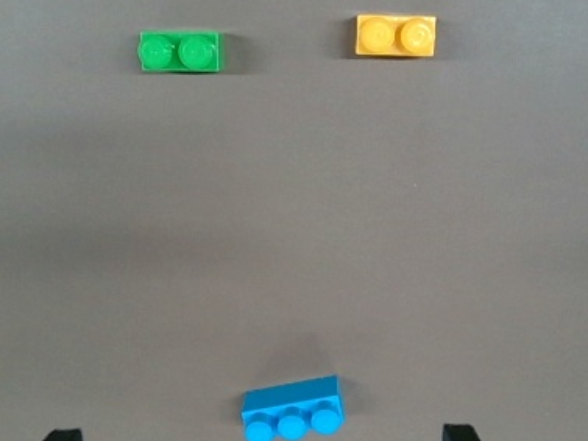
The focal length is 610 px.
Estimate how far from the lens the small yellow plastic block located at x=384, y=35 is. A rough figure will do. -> I'd estimate 19 inches.
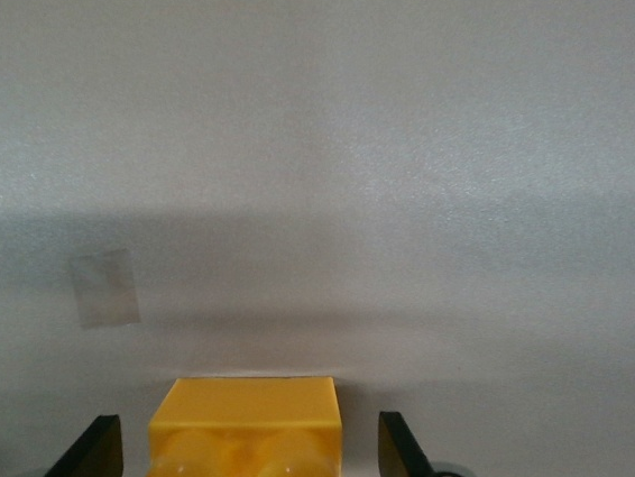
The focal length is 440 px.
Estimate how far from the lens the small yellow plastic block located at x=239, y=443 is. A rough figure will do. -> I'd estimate 6 inches.
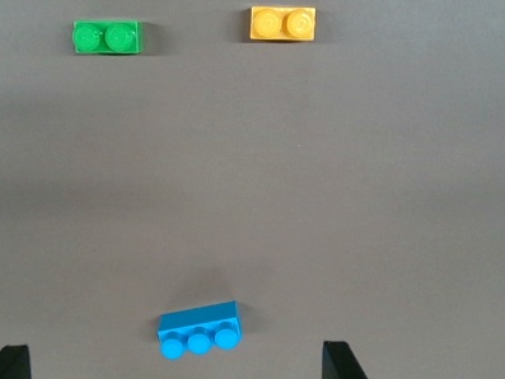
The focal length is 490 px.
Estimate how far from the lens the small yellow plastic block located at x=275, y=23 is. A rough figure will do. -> I'd estimate 19 inches.
